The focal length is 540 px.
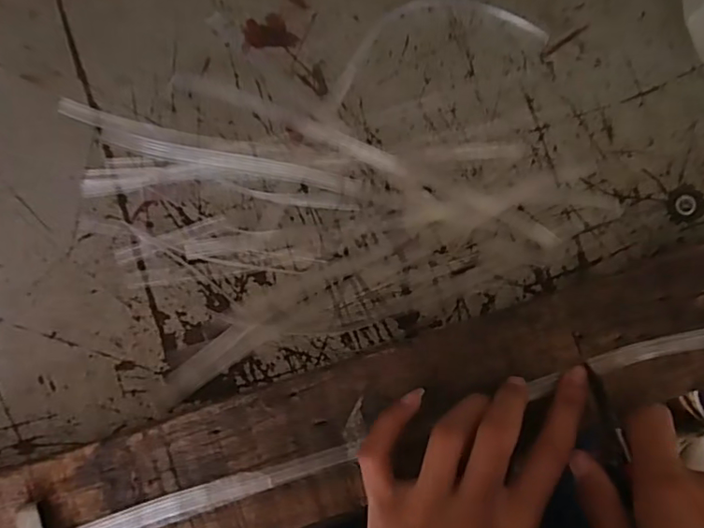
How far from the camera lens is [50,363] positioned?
322 millimetres

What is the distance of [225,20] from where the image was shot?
0.346 meters

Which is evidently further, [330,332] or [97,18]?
[97,18]

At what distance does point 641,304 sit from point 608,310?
17 mm

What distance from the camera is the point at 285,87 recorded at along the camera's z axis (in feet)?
1.104

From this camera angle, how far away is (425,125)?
323mm

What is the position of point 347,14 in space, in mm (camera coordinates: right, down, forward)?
(1, -146, 340)

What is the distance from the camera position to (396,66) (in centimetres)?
33.2

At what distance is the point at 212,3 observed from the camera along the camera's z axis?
0.349 metres

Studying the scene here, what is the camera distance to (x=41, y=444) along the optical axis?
0.315 m

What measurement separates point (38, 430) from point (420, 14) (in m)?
0.318

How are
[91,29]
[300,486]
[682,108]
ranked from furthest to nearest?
[91,29], [682,108], [300,486]

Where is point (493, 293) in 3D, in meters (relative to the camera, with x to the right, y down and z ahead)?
(0.082, 0.018, 0.303)

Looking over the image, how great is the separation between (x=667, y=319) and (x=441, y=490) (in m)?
0.136

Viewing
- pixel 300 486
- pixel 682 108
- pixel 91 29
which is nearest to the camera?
pixel 300 486

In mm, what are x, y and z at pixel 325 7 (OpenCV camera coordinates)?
(-12, -149, 341)

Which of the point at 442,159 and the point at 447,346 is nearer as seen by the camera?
the point at 447,346

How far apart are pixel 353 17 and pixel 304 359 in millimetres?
203

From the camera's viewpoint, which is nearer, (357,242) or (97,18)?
(357,242)

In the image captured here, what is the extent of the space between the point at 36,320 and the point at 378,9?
26.2 cm

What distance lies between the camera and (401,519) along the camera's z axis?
0.227 metres

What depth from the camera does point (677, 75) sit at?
12.29 inches
